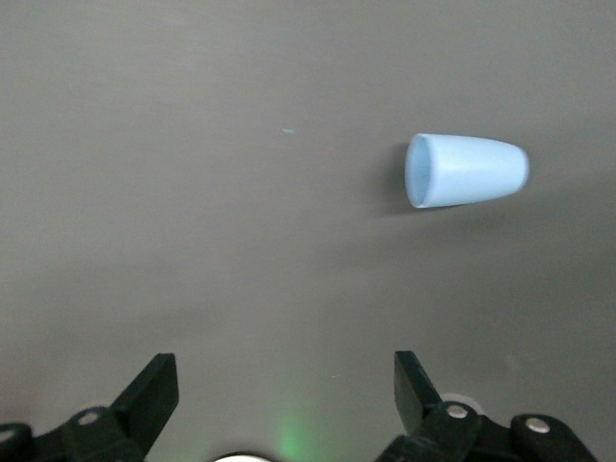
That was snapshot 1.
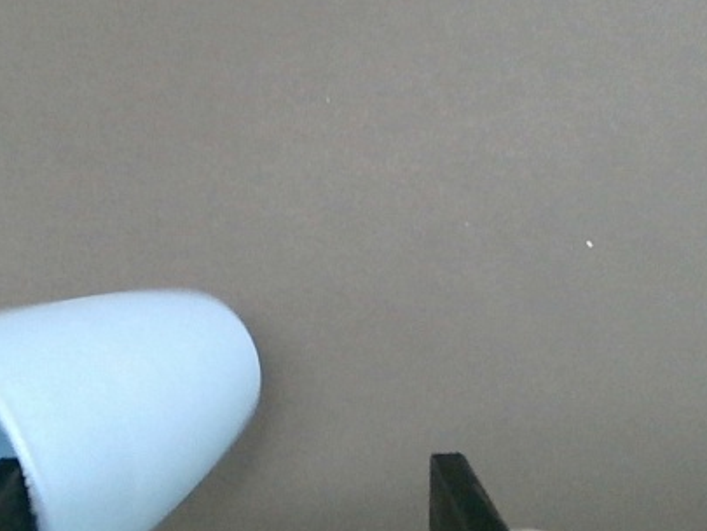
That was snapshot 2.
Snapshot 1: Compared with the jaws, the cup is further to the right in the image.
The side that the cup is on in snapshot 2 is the left.
